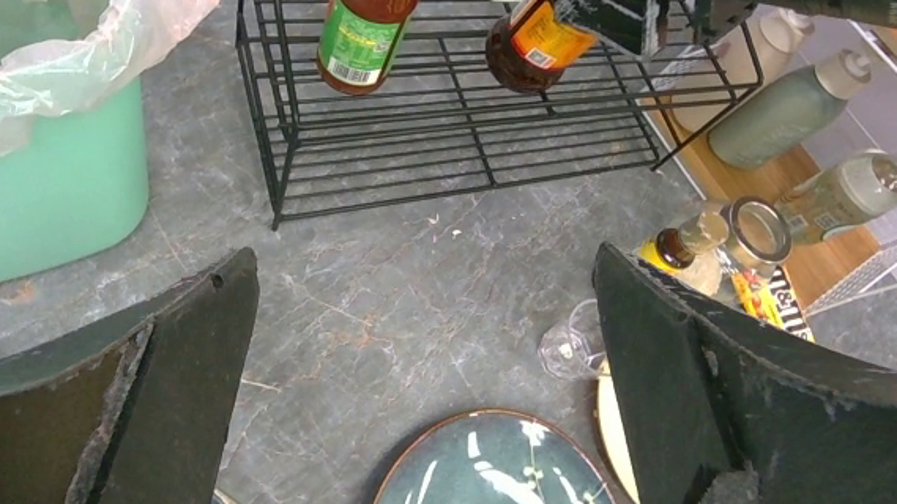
**If x were measured rightward from the left edge, which of the green bin near (14, 166) and the image centre would have the higher x, the object or the centre?**
The centre.

**Would the test x < width / 2 evaluate to true for the green bin near (14, 166)?**
Yes.

